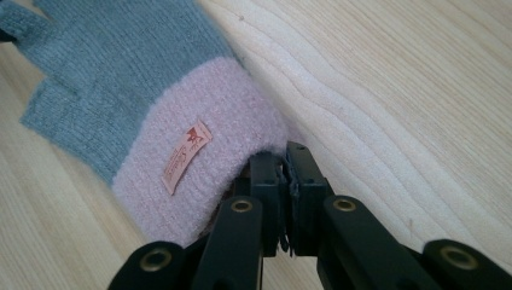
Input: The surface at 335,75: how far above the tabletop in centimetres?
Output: 0.0
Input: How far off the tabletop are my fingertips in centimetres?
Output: 4.4
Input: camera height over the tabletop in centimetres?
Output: 15.6
